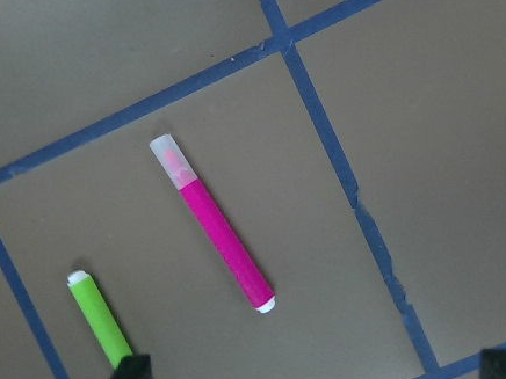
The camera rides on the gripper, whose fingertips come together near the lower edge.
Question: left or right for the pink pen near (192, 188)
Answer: left

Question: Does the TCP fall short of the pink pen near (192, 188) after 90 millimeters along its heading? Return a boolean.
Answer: true

